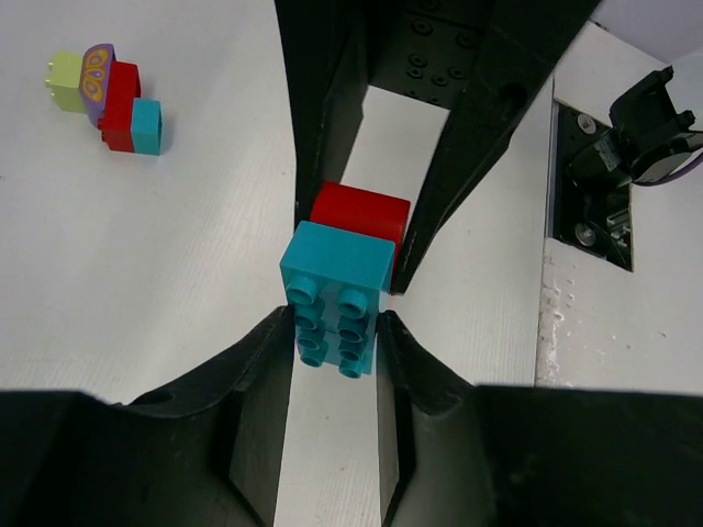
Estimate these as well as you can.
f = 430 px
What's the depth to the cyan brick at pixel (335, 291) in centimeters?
Estimated at 12.8 cm.
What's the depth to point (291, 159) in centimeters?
Estimated at 39.6 cm.
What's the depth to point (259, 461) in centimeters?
Estimated at 10.2 cm.
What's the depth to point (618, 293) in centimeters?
Estimated at 48.2 cm.
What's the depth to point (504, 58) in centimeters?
Estimated at 10.4 cm.
